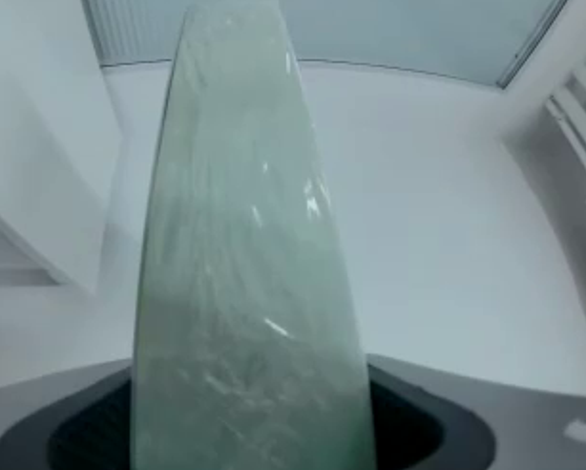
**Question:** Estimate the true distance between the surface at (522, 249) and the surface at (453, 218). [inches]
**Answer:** 14.5 in.

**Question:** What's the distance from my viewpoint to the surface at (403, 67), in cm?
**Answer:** 90.9 cm.

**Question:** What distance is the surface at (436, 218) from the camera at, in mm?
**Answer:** 1021 mm.

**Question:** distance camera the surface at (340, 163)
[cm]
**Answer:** 102.5 cm.

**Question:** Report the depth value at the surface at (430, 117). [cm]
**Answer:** 113.9 cm.

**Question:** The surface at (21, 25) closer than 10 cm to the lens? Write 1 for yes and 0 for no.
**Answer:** 0

